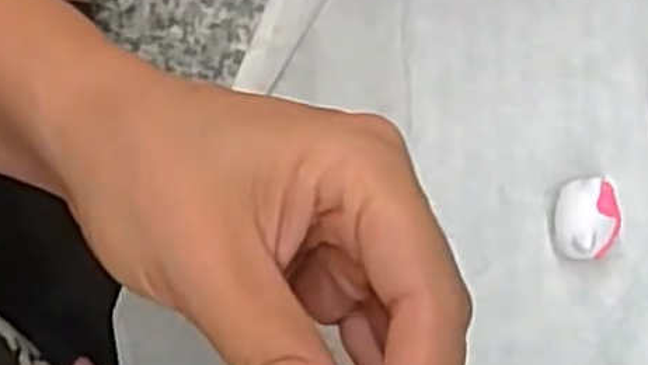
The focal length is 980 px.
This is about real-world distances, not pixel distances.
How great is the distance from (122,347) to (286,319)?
14.6 cm

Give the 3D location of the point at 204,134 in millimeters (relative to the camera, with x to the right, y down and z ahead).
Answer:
(-24, -10, 204)

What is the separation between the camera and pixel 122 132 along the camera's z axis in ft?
0.69

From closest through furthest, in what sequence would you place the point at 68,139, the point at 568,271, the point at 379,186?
the point at 379,186 < the point at 68,139 < the point at 568,271

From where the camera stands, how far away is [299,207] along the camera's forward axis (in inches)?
7.88

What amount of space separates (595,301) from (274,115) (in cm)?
16.0

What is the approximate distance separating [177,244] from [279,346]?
28 mm

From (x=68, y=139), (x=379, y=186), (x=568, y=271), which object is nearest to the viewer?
(x=379, y=186)

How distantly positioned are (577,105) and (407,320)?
178 millimetres

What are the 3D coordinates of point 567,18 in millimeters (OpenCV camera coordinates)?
(87, -58, 339)

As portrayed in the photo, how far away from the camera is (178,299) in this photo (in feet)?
0.65

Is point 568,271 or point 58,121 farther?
point 568,271

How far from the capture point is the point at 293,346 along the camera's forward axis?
0.19m

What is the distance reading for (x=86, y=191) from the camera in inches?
8.32

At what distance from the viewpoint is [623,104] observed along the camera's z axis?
33.0cm

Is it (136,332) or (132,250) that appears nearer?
(132,250)

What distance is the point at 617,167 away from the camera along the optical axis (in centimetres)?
32.8

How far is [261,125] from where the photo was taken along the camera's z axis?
203 mm

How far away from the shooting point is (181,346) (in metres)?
0.33

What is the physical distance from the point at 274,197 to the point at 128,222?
0.099 ft

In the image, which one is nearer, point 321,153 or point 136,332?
point 321,153

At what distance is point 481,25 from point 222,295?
181mm

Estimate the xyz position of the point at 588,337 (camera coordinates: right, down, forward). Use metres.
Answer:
(0.086, 0.051, 0.317)
